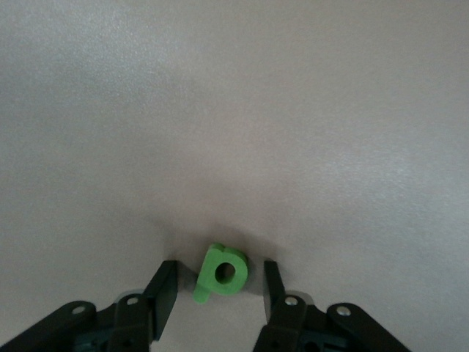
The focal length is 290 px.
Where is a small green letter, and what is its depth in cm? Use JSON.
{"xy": [223, 271], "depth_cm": 15.3}
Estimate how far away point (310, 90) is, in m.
0.141
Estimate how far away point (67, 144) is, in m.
0.146
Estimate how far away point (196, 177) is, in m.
0.148
